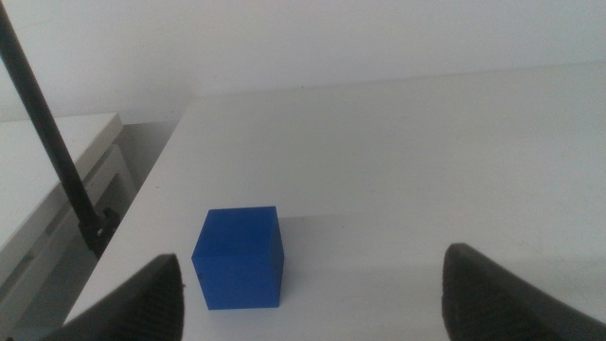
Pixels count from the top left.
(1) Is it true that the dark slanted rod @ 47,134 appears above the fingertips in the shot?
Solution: Yes.
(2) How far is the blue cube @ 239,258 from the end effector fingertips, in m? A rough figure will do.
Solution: Estimated at 0.14 meters.
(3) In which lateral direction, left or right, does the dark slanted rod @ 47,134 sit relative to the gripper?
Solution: The answer is left.
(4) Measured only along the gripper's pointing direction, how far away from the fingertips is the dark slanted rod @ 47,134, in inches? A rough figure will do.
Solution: 11 inches.
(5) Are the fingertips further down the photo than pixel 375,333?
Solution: No.
